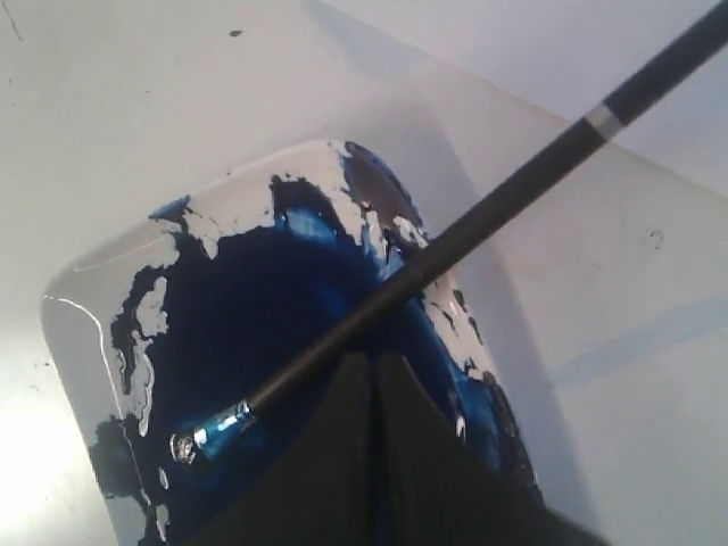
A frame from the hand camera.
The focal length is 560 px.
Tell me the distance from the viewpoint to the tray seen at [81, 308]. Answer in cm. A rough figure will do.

31

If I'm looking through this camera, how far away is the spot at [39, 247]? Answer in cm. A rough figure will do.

35

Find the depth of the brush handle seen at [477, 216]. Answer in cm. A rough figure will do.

18

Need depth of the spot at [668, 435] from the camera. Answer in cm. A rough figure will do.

19

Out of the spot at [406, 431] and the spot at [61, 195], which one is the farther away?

spot at [61, 195]

